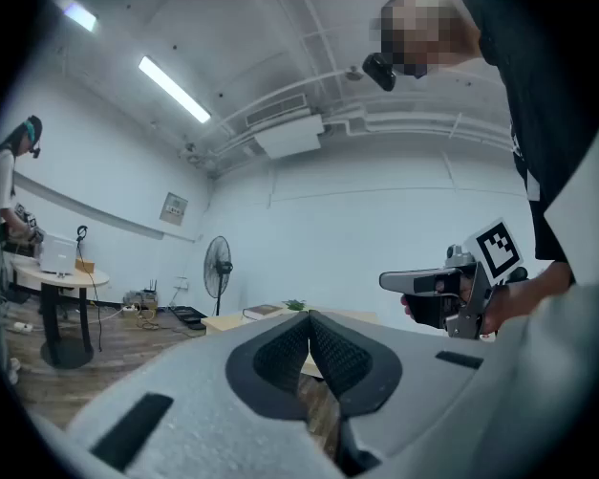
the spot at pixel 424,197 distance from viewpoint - 1.37 meters
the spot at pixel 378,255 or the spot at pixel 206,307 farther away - the spot at pixel 206,307
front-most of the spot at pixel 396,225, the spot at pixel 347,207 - the spot at pixel 396,225
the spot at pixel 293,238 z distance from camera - 1.89 meters
